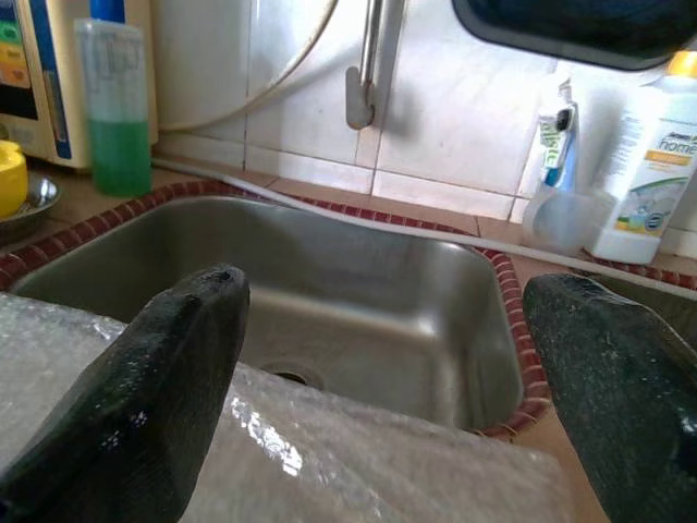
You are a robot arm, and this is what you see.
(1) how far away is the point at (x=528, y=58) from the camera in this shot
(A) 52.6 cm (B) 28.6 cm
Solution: A
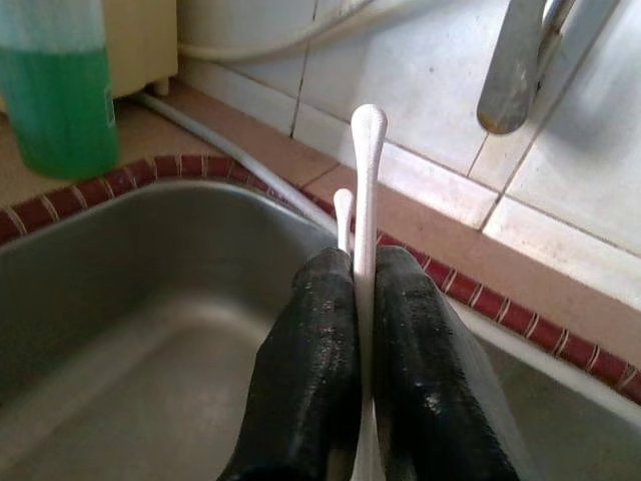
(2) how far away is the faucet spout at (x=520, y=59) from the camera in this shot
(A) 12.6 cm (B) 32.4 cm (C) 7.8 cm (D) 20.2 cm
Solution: D
